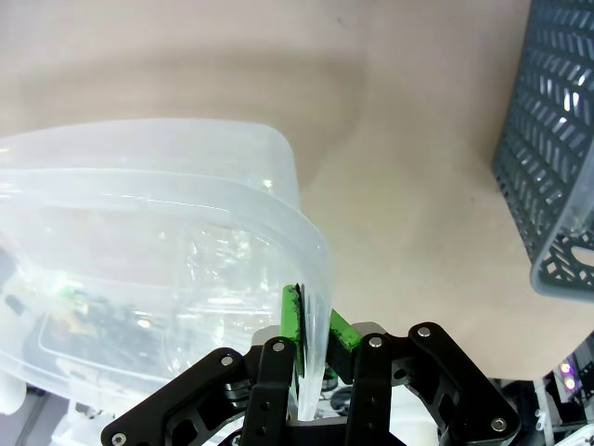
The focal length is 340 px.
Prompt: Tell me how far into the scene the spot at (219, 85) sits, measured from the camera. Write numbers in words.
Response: Two hundred fifty millimetres.

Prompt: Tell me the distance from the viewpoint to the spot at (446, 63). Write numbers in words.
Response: Two hundred eleven millimetres.

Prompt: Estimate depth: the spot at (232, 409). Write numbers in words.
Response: One hundred three millimetres.

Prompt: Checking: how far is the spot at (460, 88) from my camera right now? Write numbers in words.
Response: Two hundred twenty millimetres.

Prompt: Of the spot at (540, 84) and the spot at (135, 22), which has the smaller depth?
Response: The spot at (540, 84).

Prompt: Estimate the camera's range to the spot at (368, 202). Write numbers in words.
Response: Two hundred ninety-three millimetres.

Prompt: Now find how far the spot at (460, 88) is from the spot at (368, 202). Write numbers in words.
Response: One hundred twenty-six millimetres.

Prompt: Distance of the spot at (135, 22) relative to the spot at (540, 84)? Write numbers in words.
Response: Three hundred eleven millimetres.

